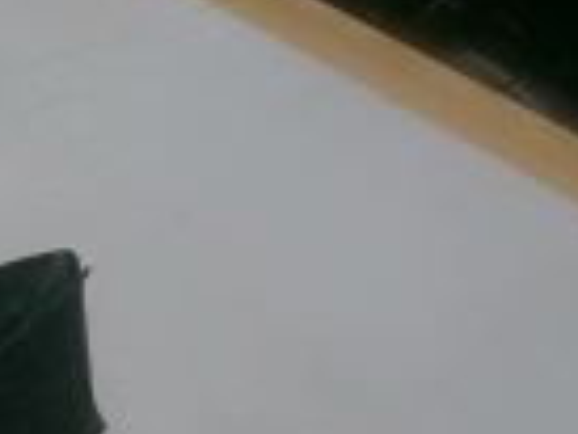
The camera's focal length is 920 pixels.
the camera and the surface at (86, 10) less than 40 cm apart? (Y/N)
N
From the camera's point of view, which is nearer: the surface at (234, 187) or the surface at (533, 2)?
The surface at (234, 187)
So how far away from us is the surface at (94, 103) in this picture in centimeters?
Approx. 41.5 cm
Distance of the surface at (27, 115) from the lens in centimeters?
Approx. 39.7 cm
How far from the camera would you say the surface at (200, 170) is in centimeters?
Approx. 38.9 cm
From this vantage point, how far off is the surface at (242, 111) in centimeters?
Approx. 43.2 cm
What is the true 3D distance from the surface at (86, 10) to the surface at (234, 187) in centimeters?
Approx. 15.8 cm
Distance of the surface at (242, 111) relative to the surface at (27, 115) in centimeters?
Approx. 9.5 cm
